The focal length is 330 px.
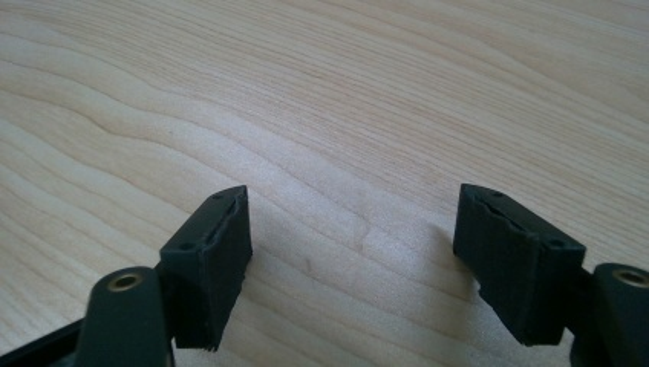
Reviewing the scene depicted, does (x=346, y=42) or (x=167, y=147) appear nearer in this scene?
(x=167, y=147)

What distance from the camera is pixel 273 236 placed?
11.0 cm

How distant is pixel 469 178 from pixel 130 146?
0.423 feet

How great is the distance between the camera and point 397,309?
0.10 metres

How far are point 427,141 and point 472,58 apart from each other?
55 mm

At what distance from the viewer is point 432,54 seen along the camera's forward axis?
6.04 inches

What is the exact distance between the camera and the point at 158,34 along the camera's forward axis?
0.16m

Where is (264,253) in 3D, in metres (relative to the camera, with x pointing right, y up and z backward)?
(-0.019, -0.023, -0.107)

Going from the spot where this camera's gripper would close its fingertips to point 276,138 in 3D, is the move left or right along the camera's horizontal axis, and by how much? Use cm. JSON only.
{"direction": "left", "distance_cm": 2.7}

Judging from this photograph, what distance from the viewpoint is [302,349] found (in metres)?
0.09

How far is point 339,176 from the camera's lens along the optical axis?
0.397 ft

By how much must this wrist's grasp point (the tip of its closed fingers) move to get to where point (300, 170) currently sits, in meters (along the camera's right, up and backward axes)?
(-0.017, 0.011, -0.010)

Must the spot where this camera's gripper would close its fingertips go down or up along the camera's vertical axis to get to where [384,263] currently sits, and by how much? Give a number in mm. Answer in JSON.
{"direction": "down", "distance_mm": 19}

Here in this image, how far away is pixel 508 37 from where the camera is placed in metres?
0.16

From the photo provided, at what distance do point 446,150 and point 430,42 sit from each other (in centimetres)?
6.4

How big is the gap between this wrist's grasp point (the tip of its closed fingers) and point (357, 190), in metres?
0.007

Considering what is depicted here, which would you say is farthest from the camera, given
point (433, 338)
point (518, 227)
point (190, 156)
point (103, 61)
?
point (103, 61)

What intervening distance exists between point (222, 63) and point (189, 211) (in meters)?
0.07

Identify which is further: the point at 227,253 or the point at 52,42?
the point at 52,42

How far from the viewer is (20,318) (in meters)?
0.10

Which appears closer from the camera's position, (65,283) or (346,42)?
(65,283)

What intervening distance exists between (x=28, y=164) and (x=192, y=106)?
2.52 inches

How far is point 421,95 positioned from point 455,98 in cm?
1.4

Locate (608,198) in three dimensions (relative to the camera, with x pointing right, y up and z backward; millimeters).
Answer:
(99, -5, -115)

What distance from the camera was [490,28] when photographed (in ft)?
0.53

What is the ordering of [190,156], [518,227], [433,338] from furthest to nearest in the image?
1. [190,156]
2. [433,338]
3. [518,227]

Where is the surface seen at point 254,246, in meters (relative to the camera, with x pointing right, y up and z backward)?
(-0.022, -0.021, -0.108)
